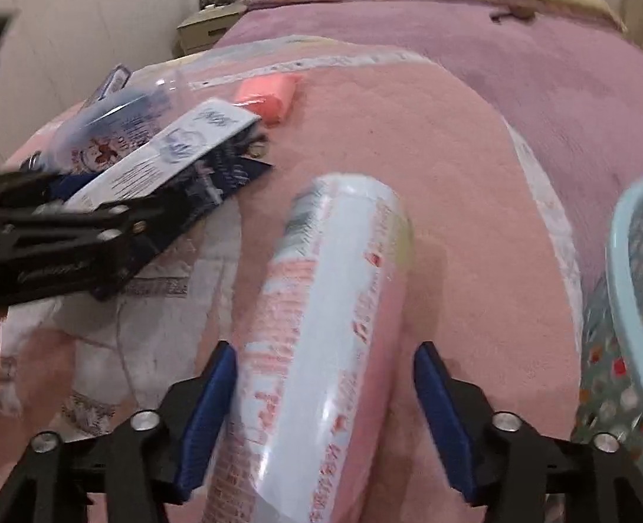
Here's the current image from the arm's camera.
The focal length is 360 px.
(1) Is the separation between the pink-and-white labelled bottle at (323, 352) and the camera under 2 inches?
Solution: No
(2) How far off is the point at (223, 245) from whoever took this picture?
Solution: The camera is 7.4 inches from the point at (223, 245).
(3) How much farther off is the point at (483, 48) than the point at (133, 90)?
Solution: It's 21.6 inches deeper.
(4) For the point at (361, 33) and the point at (327, 171), whose distance to the camera is larger?
Solution: The point at (361, 33) sits farther back.
(5) I want to know how far the point at (116, 70) is from the pink-and-white labelled bottle at (323, 352).
Solution: About 11.8 inches, straight-line.
(6) In this image, is the point at (272, 115) over 4.6 inches away from the camera?
Solution: Yes
(7) Camera-to-point at (116, 70) range?
Solution: Depth: 9.7 inches.
(8) Quick check: how far is the point at (133, 90) from the point at (272, 115)?
Solution: The distance is about 4.1 inches.
